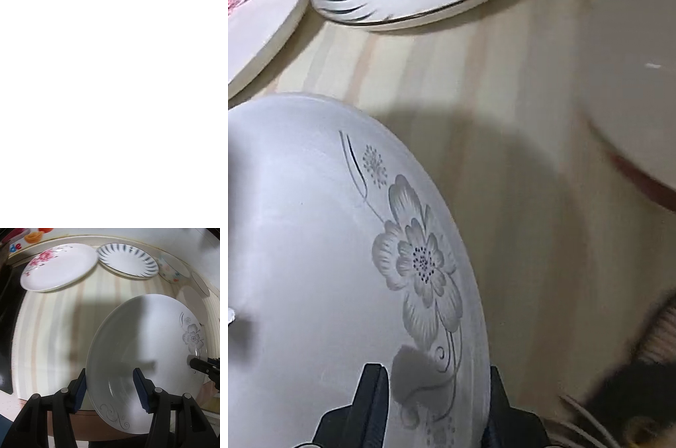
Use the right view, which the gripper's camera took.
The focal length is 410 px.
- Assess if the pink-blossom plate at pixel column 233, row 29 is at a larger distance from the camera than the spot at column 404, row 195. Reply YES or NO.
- YES
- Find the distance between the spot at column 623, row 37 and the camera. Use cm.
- That's 13.9 centimetres.
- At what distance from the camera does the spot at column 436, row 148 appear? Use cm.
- It's roughly 21.3 centimetres from the lens.
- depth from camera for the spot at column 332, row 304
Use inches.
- The depth is 5.6 inches.
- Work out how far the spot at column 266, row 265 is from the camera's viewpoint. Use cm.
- It's roughly 15.8 centimetres from the lens.
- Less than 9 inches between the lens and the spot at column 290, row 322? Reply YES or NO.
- YES
